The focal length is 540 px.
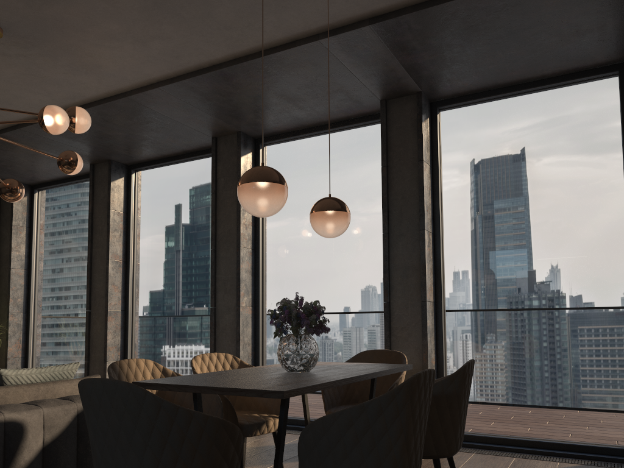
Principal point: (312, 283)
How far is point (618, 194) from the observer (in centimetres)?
412

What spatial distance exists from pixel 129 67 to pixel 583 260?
3.88 metres

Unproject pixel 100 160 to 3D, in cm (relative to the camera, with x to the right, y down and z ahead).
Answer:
(-255, -148, 649)

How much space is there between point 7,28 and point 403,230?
3302 millimetres

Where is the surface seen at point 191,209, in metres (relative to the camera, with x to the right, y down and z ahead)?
(-1.39, -0.84, 6.19)

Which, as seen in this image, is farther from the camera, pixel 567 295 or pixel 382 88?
pixel 382 88

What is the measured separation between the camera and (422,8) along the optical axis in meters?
3.43

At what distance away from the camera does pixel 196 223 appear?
6.13 metres

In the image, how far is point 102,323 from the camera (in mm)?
6381

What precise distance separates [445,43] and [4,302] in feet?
21.4

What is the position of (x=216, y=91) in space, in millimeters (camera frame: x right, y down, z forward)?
(-821, -1640, 4605)

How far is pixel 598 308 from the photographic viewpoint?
13.6ft

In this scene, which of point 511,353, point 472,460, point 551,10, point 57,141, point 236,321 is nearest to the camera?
point 551,10

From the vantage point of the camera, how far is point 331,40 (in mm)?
3790

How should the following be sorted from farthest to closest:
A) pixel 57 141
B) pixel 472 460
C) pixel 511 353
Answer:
pixel 57 141
pixel 511 353
pixel 472 460

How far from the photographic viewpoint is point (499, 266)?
4503 mm

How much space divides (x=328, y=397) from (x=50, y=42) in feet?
10.5

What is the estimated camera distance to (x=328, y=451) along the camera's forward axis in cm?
196

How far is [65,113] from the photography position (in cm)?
356

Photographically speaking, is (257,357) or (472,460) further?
(257,357)

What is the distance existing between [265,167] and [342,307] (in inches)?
113

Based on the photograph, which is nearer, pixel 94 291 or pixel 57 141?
pixel 57 141

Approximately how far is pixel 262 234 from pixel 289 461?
252cm
